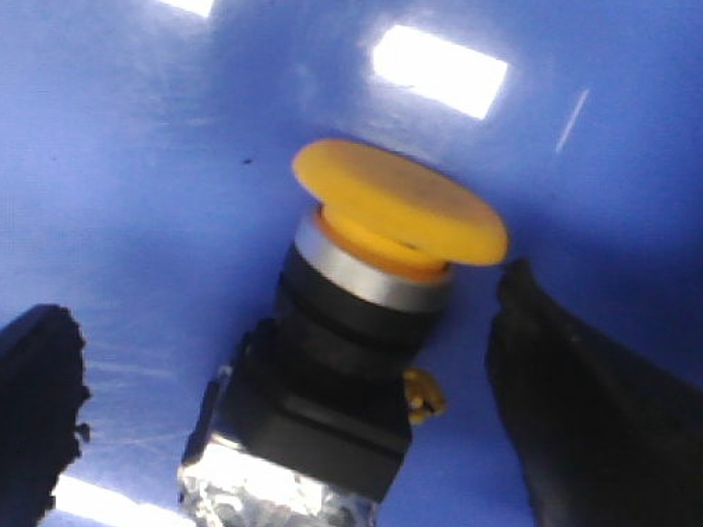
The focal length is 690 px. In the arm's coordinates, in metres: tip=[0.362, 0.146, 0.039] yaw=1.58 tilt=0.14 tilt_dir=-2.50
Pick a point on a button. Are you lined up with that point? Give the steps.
Button: at (361, 330)
Going straight down, the gripper lands at: (284, 371)
Gap right in the image ≈ 0.013 m
Gap up in the image ≈ 0.010 m
Image right, in the arm's axes = (cos(yaw), sin(yaw)) = (cos(1.58), sin(1.58)) = (-0.009, 1.000)
Image up, in the arm's axes = (-sin(yaw), cos(yaw)) = (-1.000, -0.009)
Move = gap right * image right + gap up * image up = 0.013 * (-0.009, 1.000) + 0.010 * (-1.000, -0.009) = (-0.010, 0.013) m
Target = tip + move = (0.362, 0.146) + (-0.010, 0.013) = (0.352, 0.159) m
Length of the move = sqrt((-0.010)^2 + 0.013^2) = 0.016 m
Lined up (within 0.02 m)? 0.016 < 0.02, so yes
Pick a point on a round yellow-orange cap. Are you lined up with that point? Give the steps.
Round yellow-orange cap: at (396, 201)
Going straight down, the gripper lands at: (284, 371)
Gap right in the image ≈ 0.017 m
Gap up in the image ≈ 0.032 m
Image right, in the arm's axes = (cos(yaw), sin(yaw)) = (cos(1.58), sin(1.58)) = (-0.009, 1.000)
Image up, in the arm's axes = (-sin(yaw), cos(yaw)) = (-1.000, -0.009)
Move = gap right * image right + gap up * image up = 0.017 * (-0.009, 1.000) + 0.032 * (-1.000, -0.009) = (-0.032, 0.017) m
Target = tip + move = (0.362, 0.146) + (-0.032, 0.017) = (0.330, 0.163) m
Length of the move = sqrt((-0.032)^2 + 0.017^2) = 0.036 m
Lined up (within 0.02 m)? 0.036 >= 0.02, so no
